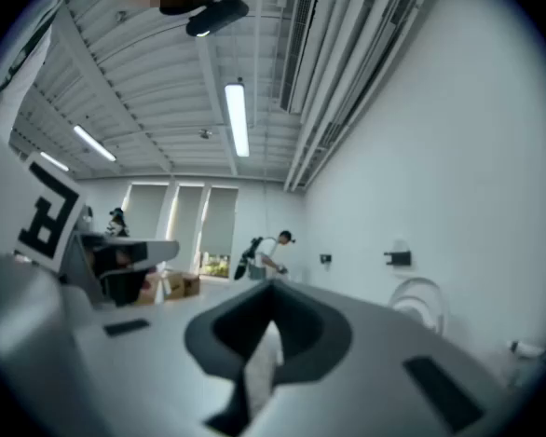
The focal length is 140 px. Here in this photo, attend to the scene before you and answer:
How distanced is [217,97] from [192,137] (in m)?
1.141

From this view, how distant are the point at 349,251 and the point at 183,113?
286.3 cm

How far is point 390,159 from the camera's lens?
857 millimetres

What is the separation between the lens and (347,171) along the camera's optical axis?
1523 millimetres

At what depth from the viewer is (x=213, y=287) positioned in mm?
2574

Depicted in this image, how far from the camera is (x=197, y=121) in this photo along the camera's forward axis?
5.593ft

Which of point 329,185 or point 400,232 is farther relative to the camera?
point 329,185

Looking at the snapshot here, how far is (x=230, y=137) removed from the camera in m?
2.052

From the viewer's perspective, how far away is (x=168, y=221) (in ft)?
9.139

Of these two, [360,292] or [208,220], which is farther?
[208,220]

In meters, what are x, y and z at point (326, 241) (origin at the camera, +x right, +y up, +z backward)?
(0.788, -0.347, -1.977)

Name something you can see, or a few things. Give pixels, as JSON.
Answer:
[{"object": "raised seat", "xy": [419, 302]}]

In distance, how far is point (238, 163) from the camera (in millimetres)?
2840

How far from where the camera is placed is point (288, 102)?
1255 millimetres

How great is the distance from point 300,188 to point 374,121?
2309 mm

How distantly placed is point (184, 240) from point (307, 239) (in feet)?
8.723

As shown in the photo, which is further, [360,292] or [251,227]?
[251,227]

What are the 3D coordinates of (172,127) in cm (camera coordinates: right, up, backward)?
(-150.6, 135.3, -158.3)
